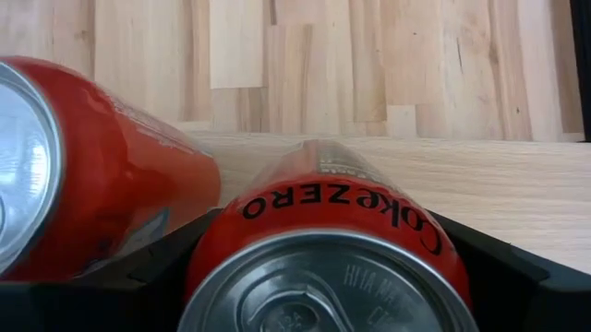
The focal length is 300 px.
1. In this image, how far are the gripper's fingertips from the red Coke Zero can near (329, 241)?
5.0 centimetres
